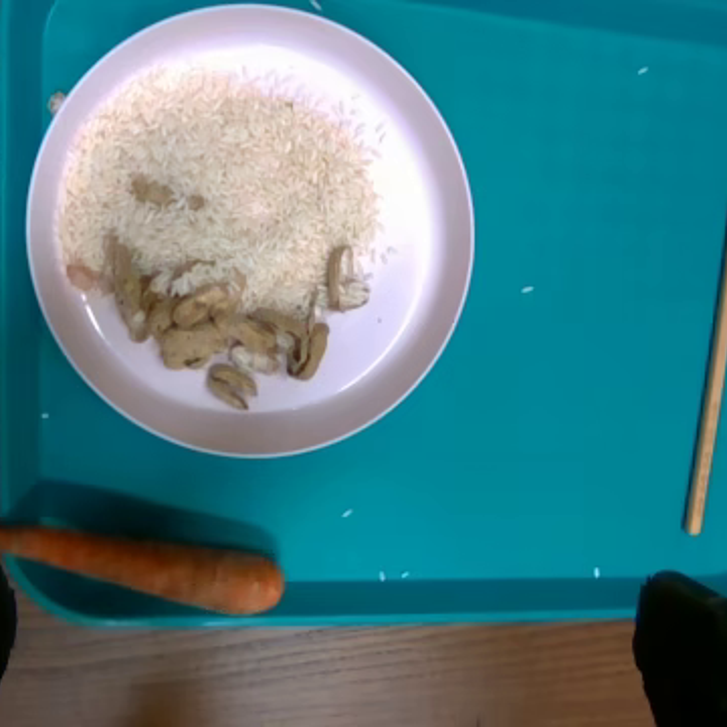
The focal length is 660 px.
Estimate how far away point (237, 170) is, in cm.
27.6
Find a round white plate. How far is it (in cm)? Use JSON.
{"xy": [255, 39], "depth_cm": 26.7}
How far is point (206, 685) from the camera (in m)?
0.326
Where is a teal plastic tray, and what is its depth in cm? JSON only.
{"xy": [489, 511], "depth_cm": 33.1}
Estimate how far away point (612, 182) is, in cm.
31.2
